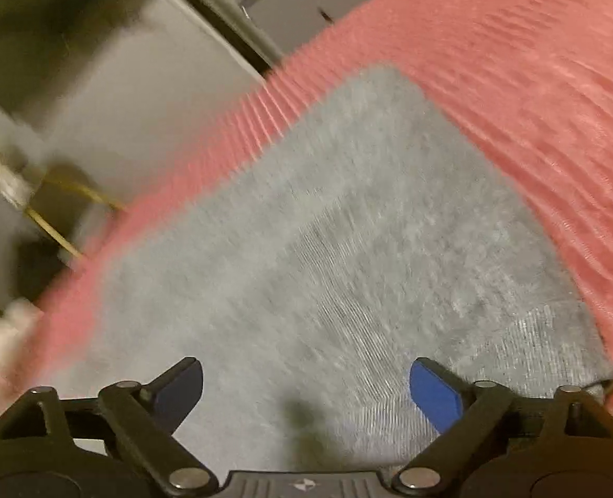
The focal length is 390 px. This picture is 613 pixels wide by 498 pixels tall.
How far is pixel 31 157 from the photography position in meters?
1.879

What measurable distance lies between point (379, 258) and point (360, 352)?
0.046 meters

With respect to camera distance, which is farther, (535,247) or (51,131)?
(51,131)

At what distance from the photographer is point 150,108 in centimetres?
189.7

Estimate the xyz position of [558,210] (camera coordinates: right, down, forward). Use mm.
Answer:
(138, -23, 181)

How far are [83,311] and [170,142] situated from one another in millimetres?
1706

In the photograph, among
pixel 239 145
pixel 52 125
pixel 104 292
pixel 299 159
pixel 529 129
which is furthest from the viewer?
pixel 52 125

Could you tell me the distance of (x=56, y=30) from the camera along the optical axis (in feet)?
4.633

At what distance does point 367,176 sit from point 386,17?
33.8 centimetres

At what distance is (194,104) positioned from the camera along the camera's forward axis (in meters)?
1.940

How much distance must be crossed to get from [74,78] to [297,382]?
218.6cm

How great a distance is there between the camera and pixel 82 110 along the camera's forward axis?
180.6 cm

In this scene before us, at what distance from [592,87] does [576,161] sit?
7.1 centimetres

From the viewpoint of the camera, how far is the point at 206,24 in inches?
55.96

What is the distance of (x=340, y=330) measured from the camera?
18.6 cm

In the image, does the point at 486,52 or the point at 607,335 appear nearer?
the point at 607,335

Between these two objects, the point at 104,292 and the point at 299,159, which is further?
the point at 104,292

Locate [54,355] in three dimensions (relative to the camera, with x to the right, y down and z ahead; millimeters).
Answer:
(-424, 170, 538)

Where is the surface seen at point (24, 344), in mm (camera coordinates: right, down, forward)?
(-589, 188, 640)

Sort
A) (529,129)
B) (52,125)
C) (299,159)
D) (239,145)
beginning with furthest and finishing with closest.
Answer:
1. (52,125)
2. (239,145)
3. (299,159)
4. (529,129)

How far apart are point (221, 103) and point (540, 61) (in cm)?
194.8

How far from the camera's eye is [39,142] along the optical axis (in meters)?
1.838

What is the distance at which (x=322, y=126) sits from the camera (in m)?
0.272
